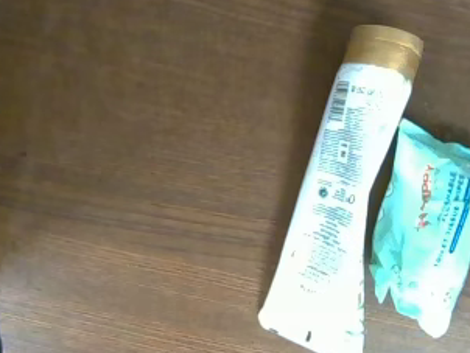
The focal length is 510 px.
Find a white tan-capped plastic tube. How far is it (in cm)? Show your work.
Location: (315, 302)
Edges: (309, 347), (370, 26)
Apparent size = √((370 - 309)² + (347 - 26)²) = 327 px
Real size ≈ 21.0 cm
Depth = focal length × real size / apparent size = 510 × 21.0 / 327 = 32.8 cm
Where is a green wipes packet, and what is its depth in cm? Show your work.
Location: (448, 176)
Edges: (397, 310), (455, 144)
Apparent size = √((455 - 397)² + (310 - 144)²) = 176 px
Real size ≈ 11.6 cm
Depth = focal length × real size / apparent size = 510 × 11.6 / 176 = 33.6 cm
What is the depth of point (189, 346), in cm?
35.4
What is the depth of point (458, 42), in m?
0.360
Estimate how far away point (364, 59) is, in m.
0.314
